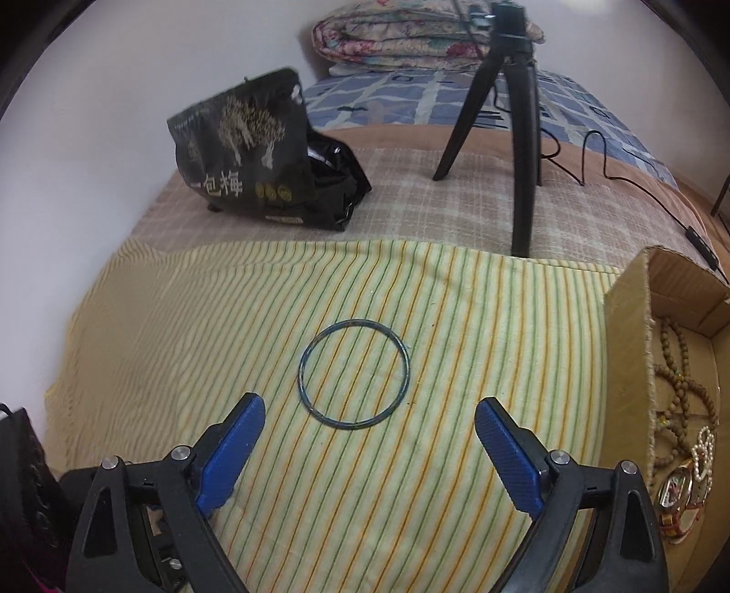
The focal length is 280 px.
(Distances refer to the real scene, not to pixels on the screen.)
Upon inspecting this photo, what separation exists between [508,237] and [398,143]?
203 mm

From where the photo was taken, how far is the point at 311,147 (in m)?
0.17

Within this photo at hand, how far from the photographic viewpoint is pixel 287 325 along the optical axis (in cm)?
19.5

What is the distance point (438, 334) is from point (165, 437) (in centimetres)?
22.2

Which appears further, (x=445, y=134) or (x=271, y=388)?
(x=445, y=134)

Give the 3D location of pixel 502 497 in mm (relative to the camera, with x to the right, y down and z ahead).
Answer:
(72, 97, 115)

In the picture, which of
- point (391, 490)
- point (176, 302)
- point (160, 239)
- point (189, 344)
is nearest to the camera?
point (391, 490)

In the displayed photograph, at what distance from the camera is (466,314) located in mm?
174

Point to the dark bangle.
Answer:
(354, 374)

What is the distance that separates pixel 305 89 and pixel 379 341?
972 mm

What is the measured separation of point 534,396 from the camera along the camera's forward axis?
139 millimetres

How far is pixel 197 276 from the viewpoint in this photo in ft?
0.80

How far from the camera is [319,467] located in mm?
143

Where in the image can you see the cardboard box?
(628, 347)

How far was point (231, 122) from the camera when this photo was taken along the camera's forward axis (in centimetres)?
17.9

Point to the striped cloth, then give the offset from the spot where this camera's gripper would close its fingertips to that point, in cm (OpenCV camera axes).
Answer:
(479, 319), offset (7.0, -3.4, 4.1)

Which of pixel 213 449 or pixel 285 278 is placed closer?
pixel 213 449

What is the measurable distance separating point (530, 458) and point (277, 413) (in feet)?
0.48

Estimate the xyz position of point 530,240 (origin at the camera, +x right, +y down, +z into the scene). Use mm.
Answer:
(137, -64, 200)

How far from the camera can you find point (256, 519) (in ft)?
0.42
